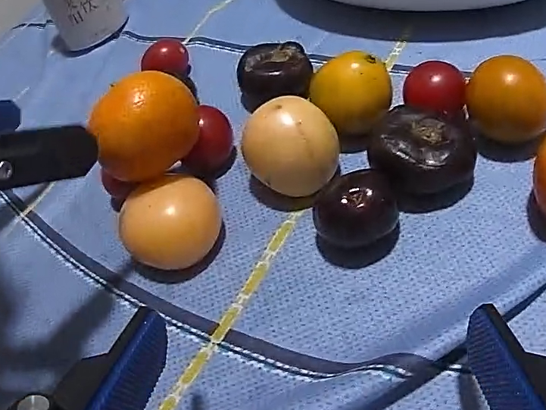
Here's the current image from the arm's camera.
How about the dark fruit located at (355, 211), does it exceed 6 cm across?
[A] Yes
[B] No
[B]
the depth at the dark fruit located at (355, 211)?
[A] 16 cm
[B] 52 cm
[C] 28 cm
[A]
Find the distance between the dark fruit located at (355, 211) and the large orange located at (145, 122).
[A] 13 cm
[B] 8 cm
[B]
